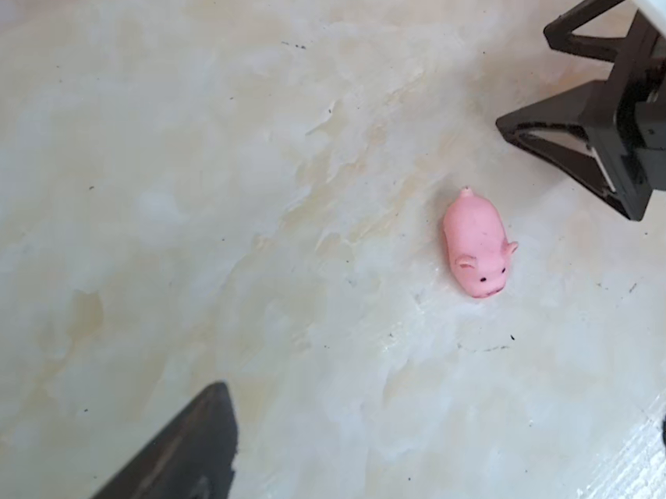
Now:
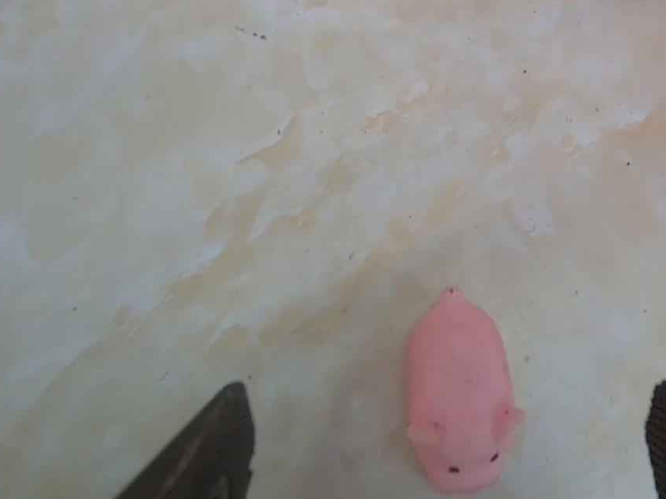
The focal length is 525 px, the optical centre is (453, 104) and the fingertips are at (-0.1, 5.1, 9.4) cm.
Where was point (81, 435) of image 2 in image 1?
[251, 310]
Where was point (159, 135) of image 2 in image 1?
[247, 122]
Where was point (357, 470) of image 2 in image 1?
[423, 299]
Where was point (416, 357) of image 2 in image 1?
[450, 227]
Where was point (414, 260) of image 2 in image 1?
[434, 179]
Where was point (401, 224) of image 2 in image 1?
[422, 159]
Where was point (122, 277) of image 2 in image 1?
[249, 216]
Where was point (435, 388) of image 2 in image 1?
[467, 240]
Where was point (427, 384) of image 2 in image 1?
[461, 239]
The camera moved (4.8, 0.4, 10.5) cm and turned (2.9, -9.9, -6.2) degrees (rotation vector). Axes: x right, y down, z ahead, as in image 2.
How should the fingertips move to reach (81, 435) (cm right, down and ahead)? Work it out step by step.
Match in image 1: (251, 310)
Lens distortion: small
Without the rotation = (251, 310) rotated by (-2.9, 9.9, 6.2) degrees = (325, 312)
Shift in x = 325 − 81 = 244 px
Pixels from centre = 325 − 453 = -128 px
Depth = (focal length × move right − pixels from centre × move ahead) / shift = (525 × 4.8 − (-128) × 10.5) / 244 = (2520 − (-1344)) / 244 = 3864 / 244 = 15.8 cm
Right of the camera ≈ -11.2 cm
Down from the camera ≈ 9.3 cm
Offset = (right, down, depth) − fingertips = (-11.2, 9.3, 15.8) − (-0.1, 5.1, 9.4) = (-11.1, 4.2, 6.4) cm
If I closed now, would that point be between the fingertips? no
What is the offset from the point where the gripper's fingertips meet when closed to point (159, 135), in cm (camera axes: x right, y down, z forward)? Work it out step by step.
Match in image 1: (247, 122)
Lens distortion: small
Without the rotation = (247, 122) rotated by (-2.9, 9.9, 6.2) degrees = (343, 131)
Shift in x = 343 − 159 = 184 px
Pixels from centre = 343 − 453 = -110 px
Depth = (focal length × move right − pixels from centre × move ahead) / shift = (525 × 4.8 − (-110) × 10.5) / 184 = (2520 − (-1155)) / 184 = 3675 / 184 = 20.0 cm
Right of the camera = (x − centre x) × depth / focal length = (159 − 453) × 20.0 / 525 = -11.2 cm
Down from the camera = (y − centre y) × depth / focal length = (135 − 104) × 20.0 / 525 = 1.2 cm
Offset = (right, down, depth) − fingertips = (-11.2, 1.2, 20.0) − (-0.1, 5.1, 9.4) = (-11.1, -3.9, 10.6) cm
If I closed now, would that point be between the fingertips? no
